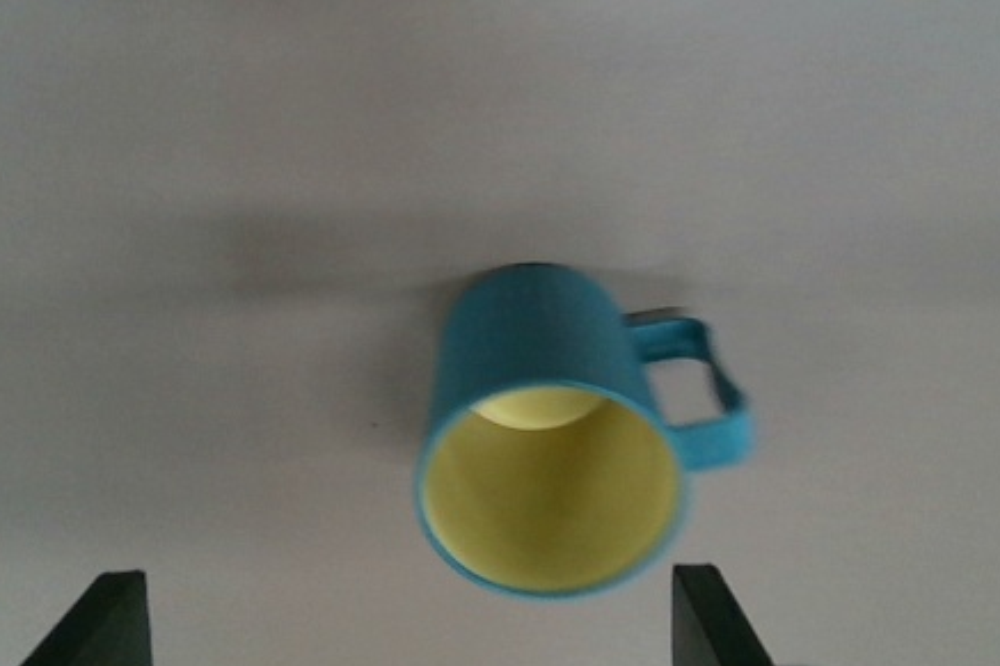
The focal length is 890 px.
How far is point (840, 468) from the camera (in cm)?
37.3
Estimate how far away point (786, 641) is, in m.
0.409
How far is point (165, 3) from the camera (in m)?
0.305
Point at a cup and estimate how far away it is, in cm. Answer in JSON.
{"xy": [552, 465], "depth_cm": 33.6}
